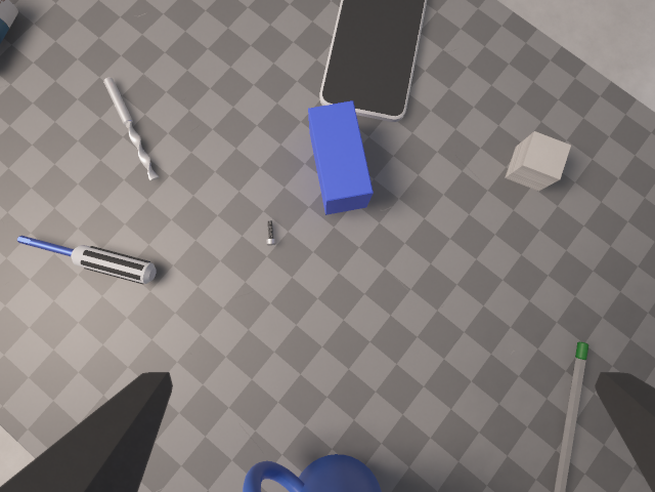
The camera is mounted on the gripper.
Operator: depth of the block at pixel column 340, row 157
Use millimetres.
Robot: approx. 280 mm
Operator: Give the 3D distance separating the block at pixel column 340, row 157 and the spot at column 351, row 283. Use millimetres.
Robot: approx. 96 mm
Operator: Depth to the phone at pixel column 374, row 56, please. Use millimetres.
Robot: approx. 329 mm
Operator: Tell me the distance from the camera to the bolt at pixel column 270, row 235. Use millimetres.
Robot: approx. 307 mm
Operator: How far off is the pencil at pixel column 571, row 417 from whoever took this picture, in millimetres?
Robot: approx. 289 mm
